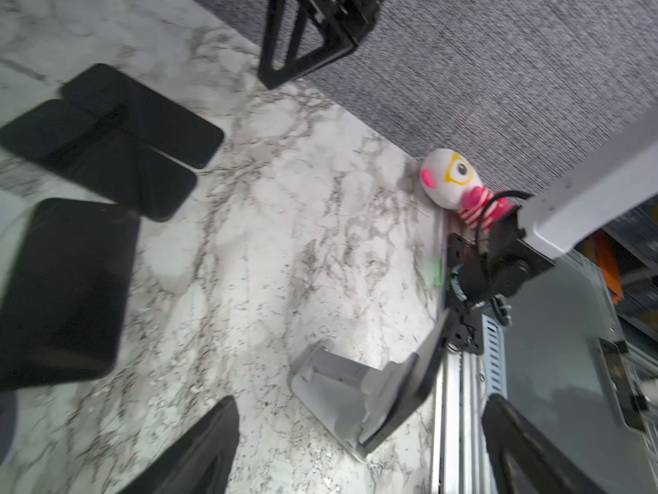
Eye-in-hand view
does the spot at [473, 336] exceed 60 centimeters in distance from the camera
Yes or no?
no
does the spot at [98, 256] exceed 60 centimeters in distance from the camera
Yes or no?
no
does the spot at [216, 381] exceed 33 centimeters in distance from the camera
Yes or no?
no
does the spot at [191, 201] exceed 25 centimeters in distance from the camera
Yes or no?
yes
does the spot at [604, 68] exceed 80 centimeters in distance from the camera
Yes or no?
no
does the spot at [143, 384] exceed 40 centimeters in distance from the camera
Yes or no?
no
